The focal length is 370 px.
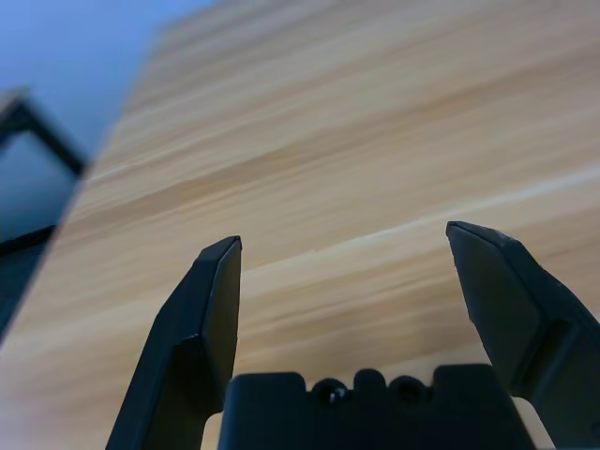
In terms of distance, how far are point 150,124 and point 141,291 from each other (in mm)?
303

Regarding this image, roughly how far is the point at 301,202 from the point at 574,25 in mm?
316

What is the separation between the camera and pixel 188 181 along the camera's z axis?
0.386 meters

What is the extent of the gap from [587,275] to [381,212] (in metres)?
0.128

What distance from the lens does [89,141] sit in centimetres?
125.1

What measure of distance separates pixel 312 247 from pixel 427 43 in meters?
0.300

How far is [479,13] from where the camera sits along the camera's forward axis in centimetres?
42.9

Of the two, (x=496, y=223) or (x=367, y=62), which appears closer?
(x=496, y=223)

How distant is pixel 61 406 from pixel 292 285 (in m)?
0.181

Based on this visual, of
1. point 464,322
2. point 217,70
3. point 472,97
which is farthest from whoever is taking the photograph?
point 217,70

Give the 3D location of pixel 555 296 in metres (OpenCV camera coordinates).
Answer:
(0.054, 0.015, 0.079)

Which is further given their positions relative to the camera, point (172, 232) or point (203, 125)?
point (203, 125)

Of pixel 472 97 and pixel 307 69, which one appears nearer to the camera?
pixel 472 97

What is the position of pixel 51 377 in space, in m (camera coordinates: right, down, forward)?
(-0.189, 0.112, 0.275)

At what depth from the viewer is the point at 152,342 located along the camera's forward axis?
0.075 meters

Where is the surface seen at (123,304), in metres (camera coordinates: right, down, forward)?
(-0.146, 0.062, 0.300)

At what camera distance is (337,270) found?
25.5 centimetres

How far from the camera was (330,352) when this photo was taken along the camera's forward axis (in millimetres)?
219

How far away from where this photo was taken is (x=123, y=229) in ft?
1.208

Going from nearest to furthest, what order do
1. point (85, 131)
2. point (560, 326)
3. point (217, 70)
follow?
point (560, 326) → point (217, 70) → point (85, 131)

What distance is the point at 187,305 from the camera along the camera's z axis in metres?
0.084

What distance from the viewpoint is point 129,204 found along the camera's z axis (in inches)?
15.51

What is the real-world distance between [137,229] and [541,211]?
33.7 cm
